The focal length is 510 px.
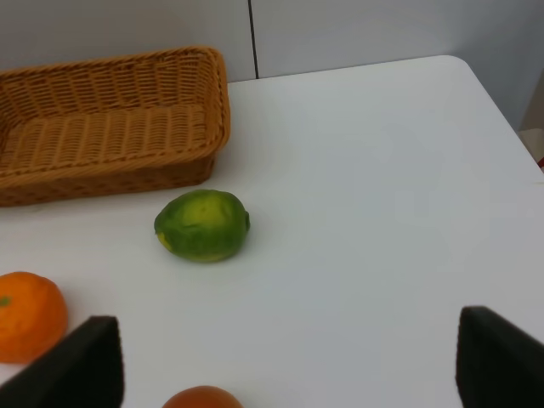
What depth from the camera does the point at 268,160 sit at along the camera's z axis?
0.55 meters

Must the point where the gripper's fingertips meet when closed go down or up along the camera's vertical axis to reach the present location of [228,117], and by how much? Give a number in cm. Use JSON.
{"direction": "up", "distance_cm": 11.9}

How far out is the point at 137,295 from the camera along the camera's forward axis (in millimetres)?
447

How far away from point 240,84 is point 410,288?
356 mm

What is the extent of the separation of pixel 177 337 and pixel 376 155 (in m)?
0.28

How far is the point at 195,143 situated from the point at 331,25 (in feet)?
0.71

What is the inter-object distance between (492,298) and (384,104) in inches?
10.72

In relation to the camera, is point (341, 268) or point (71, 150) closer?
point (341, 268)

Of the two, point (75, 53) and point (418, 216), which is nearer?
point (418, 216)

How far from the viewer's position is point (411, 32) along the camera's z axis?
2.056 ft

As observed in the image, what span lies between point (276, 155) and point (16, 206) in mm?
275

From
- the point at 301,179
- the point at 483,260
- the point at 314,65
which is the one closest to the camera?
the point at 483,260

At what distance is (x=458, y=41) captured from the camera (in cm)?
64.2

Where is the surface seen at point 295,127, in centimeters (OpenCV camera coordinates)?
(2.8, -9.3, 58.7)

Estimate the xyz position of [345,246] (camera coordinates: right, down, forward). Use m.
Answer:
(0.067, 0.034, 0.463)

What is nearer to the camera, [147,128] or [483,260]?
[483,260]

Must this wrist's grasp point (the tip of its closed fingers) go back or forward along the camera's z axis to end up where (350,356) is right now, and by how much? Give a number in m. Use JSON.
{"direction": "forward", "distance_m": 0.271}

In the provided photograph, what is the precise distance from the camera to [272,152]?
22.06 inches

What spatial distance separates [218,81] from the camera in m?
0.55

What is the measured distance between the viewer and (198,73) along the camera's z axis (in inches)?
23.60

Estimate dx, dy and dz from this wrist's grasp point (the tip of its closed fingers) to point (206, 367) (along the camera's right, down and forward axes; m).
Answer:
(-0.054, 0.092, 0.275)

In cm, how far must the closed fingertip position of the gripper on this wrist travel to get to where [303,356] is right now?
28.7

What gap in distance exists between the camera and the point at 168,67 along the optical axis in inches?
23.54

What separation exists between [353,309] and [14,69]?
0.49 metres

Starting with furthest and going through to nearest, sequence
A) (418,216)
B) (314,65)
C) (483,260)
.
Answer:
(314,65), (418,216), (483,260)

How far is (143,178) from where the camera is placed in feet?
1.65

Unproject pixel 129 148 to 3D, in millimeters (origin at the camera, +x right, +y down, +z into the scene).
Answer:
(-156, -66, 565)
